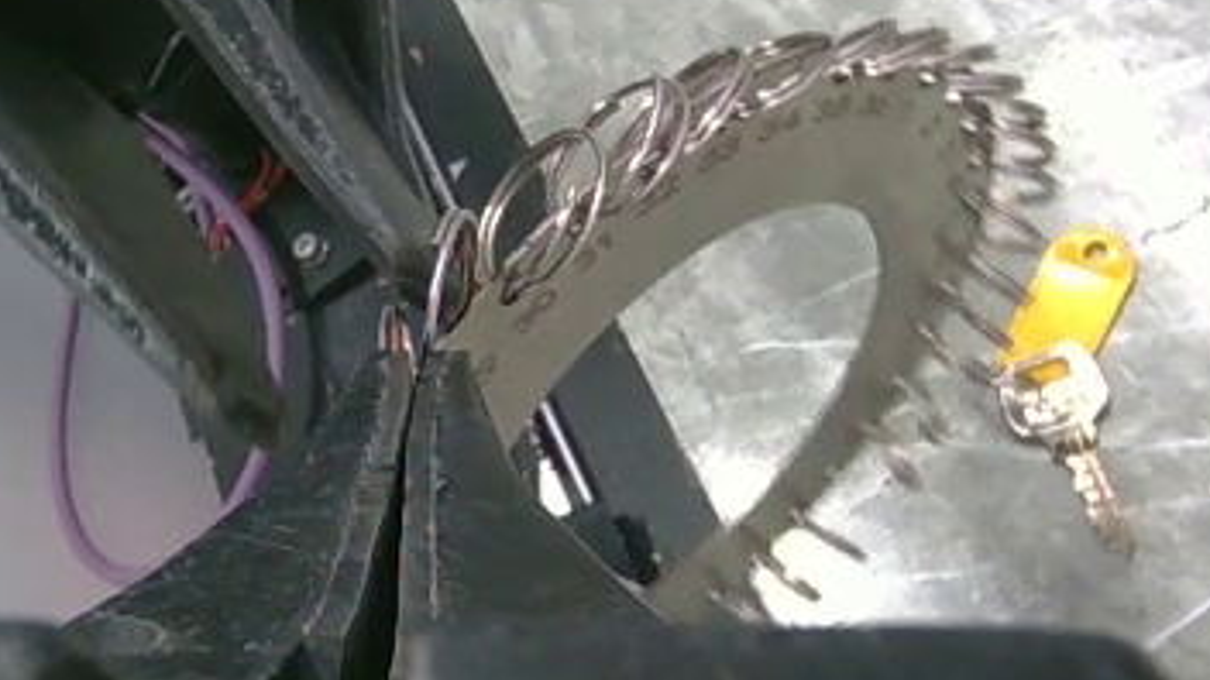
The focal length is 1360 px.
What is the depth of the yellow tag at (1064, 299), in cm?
33.6
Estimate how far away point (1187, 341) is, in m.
0.333
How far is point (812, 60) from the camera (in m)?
0.170
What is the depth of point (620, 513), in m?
0.403
